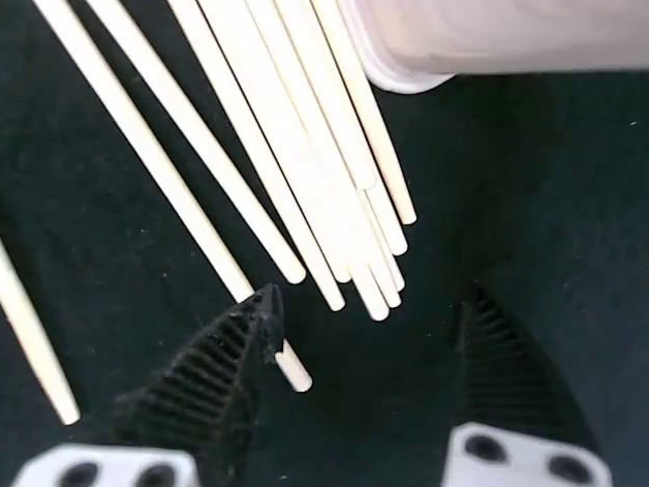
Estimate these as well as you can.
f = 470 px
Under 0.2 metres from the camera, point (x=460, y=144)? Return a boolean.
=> True
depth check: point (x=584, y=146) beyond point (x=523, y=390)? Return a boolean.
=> True
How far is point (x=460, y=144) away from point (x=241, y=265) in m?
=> Around 0.075 metres
